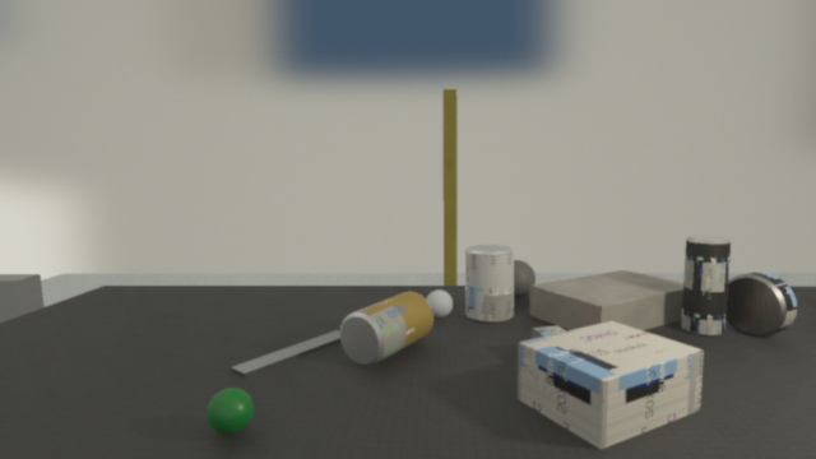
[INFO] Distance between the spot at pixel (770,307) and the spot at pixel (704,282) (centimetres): 8.5 cm
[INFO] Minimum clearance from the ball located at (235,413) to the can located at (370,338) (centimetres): 15.7 cm
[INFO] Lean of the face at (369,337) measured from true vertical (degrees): 0 degrees
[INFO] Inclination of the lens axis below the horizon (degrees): 7 degrees
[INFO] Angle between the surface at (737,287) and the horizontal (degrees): 89 degrees
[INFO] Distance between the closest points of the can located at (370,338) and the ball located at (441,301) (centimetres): 7.7 cm
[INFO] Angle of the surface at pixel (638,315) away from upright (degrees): 0 degrees
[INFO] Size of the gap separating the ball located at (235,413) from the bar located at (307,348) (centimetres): 10.0 cm
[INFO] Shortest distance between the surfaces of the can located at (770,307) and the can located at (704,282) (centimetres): 0.8 cm
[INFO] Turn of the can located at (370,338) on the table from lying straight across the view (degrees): 57 degrees
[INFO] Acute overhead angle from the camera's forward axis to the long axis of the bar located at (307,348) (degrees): 40 degrees
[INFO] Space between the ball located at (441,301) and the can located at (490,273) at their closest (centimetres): 2.0 cm
